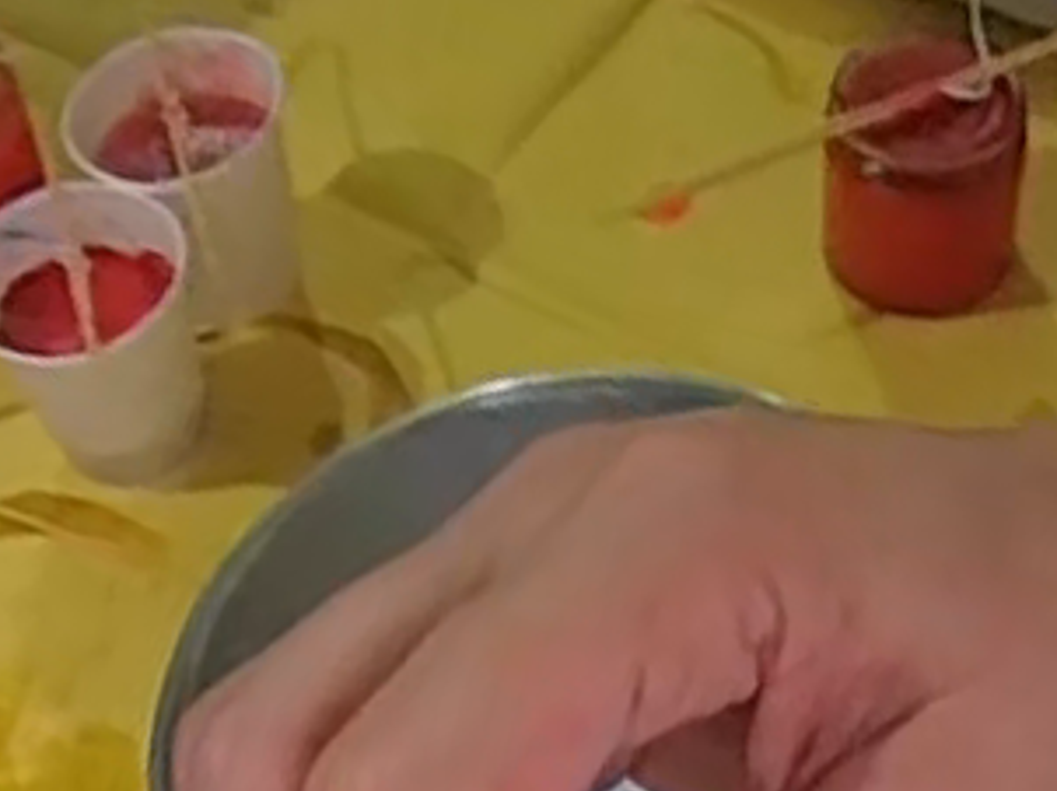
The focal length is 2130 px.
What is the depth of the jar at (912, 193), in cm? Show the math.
Edges: (926, 34), (924, 318)
Physical size ≈ 10.1 cm
Size in the image = √((926 − 924)² + (318 − 34)²) = 284 px
Depth = focal length × physical size / size in the image = 2130 × 10.1 / 284 = 75.8 cm
